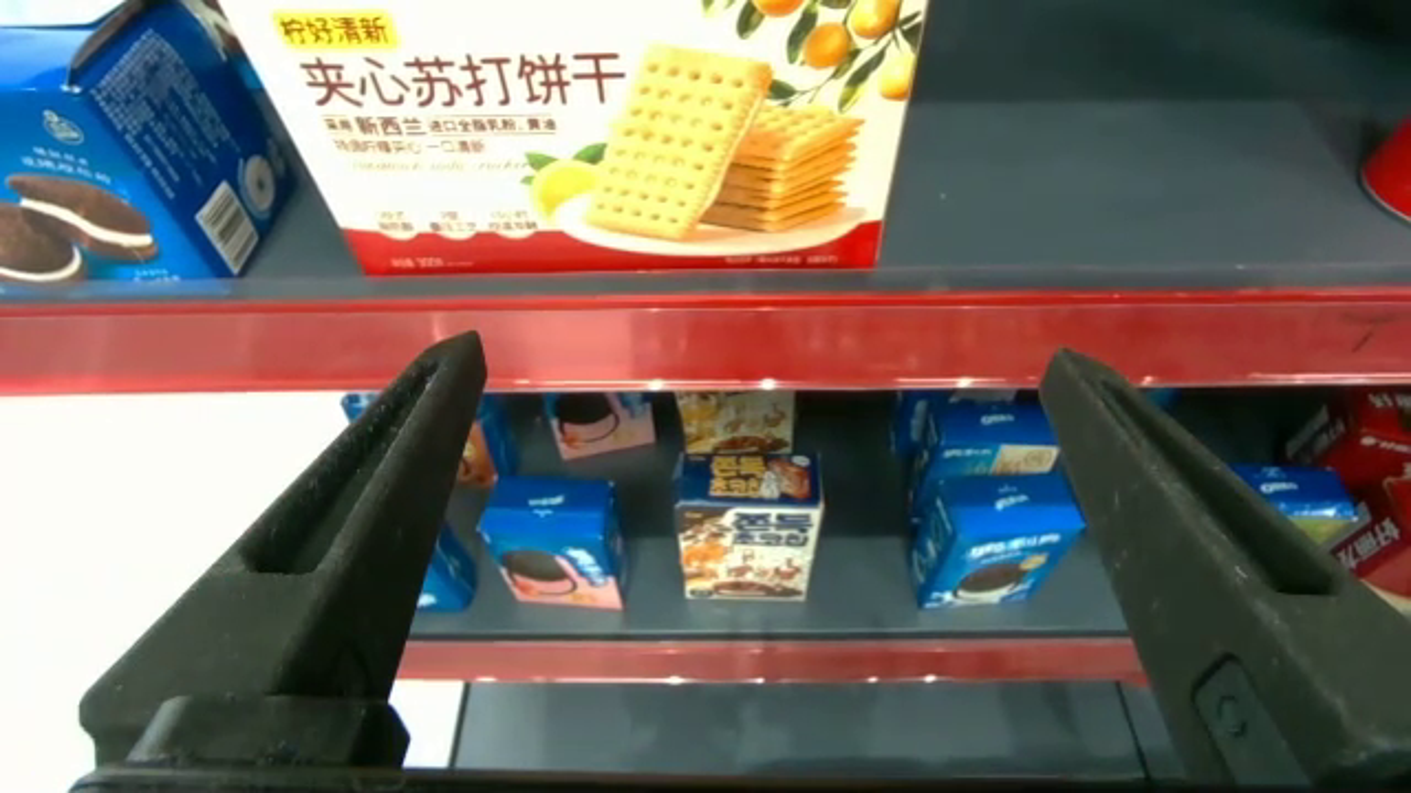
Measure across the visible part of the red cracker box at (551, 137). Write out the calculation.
Physical size ~ 20.2 cm
Opposite edges: (294, 137), (898, 137)
Apparent size = 898 - 294 = 604 px
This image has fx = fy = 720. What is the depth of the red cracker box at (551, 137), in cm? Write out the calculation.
Distance from the camera = focal length * physical size / apparent size = 720 * 20.2 / 604 = 24.1 cm
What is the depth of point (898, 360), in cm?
29.8
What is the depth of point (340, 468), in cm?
9.3
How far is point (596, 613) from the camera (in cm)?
62.8
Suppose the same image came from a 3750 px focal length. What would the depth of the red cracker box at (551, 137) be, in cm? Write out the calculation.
Distance from the camera = focal length * physical size / apparent size = 3750 * 20.2 / 604 = 125.4 cm
